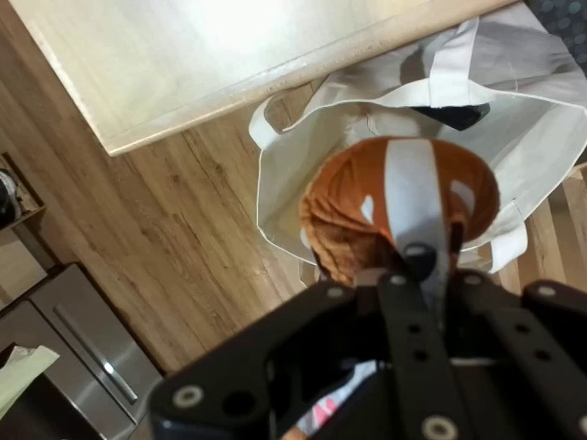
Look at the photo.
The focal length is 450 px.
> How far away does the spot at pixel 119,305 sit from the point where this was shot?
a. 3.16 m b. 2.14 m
b
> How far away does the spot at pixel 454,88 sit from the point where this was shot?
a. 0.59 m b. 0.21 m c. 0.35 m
c
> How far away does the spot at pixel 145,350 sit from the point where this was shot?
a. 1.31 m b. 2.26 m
b
